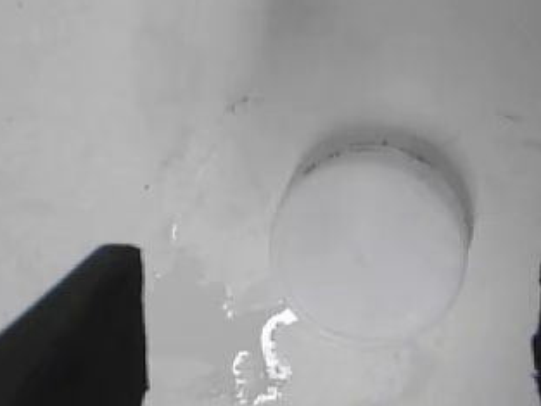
**Estimate how far from the lens the spot at 318,235 is.
a. 10 centimetres
b. 16 centimetres**
b

**i need the depth for the spot at 111,208
a. 12 centimetres
b. 18 centimetres
c. 7 centimetres
d. 5 centimetres**
b

**does the spot at 393,59 sit closer to the lens than the spot at 9,265 does
a. No
b. Yes**
b

**What's the range from the camera to the spot at 206,339?
a. 8 centimetres
b. 19 centimetres
c. 12 centimetres
d. 5 centimetres**
b

**How far would I have to move to get from the spot at 318,235 to the spot at 111,208 in a straight line?
a. 3 centimetres
b. 5 centimetres**
b

**How far back from the lens is the spot at 66,125?
a. 18 centimetres
b. 27 centimetres**
a

**What distance separates the spot at 305,268 from the camera?
a. 16 centimetres
b. 28 centimetres**
a

